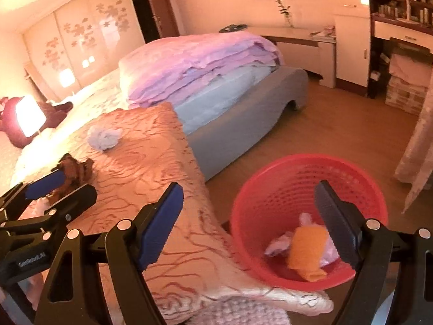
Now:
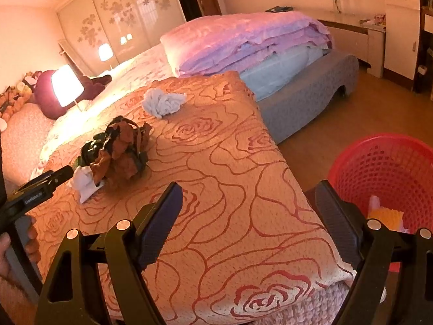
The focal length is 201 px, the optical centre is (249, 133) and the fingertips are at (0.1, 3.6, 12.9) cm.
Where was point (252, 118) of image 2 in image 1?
[169, 151]
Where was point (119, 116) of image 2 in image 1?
[67, 152]
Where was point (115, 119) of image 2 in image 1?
[64, 156]
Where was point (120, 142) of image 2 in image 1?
[66, 177]
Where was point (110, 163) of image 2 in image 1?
[60, 195]
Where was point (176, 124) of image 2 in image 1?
[113, 158]
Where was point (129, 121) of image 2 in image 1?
[72, 158]
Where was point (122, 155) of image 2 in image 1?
[68, 188]
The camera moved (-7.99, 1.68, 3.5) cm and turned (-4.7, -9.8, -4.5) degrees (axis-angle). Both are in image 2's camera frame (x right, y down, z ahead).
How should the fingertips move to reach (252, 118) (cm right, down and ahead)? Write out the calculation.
Same point in image 1: (169, 151)
Lens distortion: too large to triangulate
Depth by eye ~ 28.5 cm
Right of the camera = (x - centre x) * depth / focal length = (252 - 249) * 28.5 / 201 = 0.4 cm
Down from the camera = (y - centre y) * depth / focal length = (118 - 133) * 28.5 / 201 = -2.1 cm
Offset = (right, down, depth) - fingertips = (0.4, -2.1, 28.5) - (0.1, 3.6, 12.9) = (0.3, -5.7, 15.6) cm
Between the fingers? no
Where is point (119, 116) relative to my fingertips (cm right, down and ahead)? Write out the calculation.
Same point in image 1: (67, 152)
Lens distortion: too large to triangulate
Depth by eye ~ 27.3 cm
Right of the camera ~ -20.8 cm
Down from the camera ~ -2.7 cm
Offset = (right, down, depth) - fingertips = (-20.8, -2.7, 27.3) - (0.1, 3.6, 12.9) = (-20.9, -6.3, 14.4) cm
Between the fingers? no
